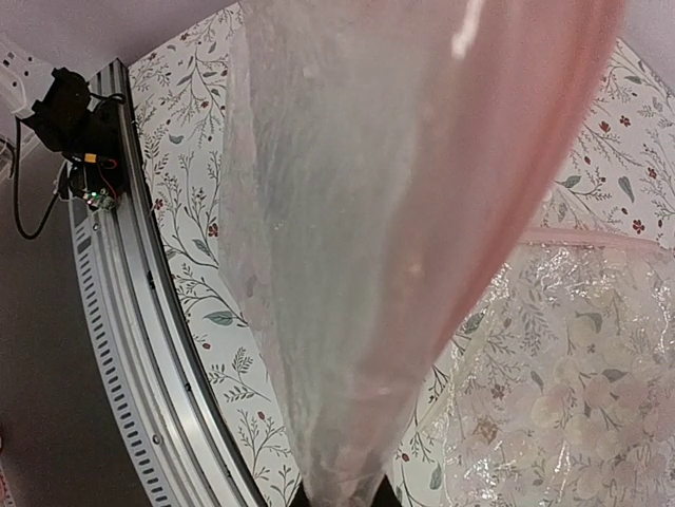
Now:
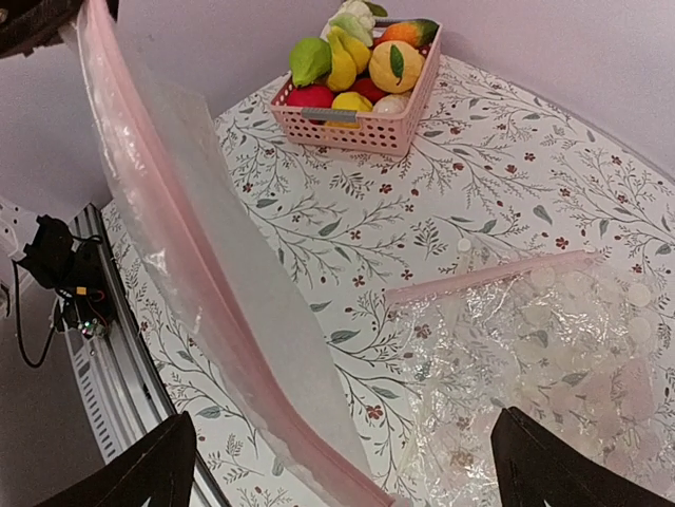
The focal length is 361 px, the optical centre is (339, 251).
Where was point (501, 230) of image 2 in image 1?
[583, 190]
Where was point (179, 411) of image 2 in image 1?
[185, 309]
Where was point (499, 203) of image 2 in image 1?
[586, 159]
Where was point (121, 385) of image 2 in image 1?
[123, 268]
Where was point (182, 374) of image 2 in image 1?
[195, 267]
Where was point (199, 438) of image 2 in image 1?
[203, 345]
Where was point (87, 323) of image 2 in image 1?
[93, 193]
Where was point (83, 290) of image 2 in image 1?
[93, 158]
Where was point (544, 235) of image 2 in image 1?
[624, 211]
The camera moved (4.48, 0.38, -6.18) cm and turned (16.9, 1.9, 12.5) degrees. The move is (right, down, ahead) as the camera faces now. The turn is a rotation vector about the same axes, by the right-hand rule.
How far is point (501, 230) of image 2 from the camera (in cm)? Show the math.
In image 1: (583, 190)
Lens distortion: too large to triangulate
Depth by eye ≈ 39.9 cm
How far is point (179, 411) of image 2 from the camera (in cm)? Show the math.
In image 1: (185, 309)
Lens distortion: too large to triangulate
Depth by eye ≈ 36.6 cm
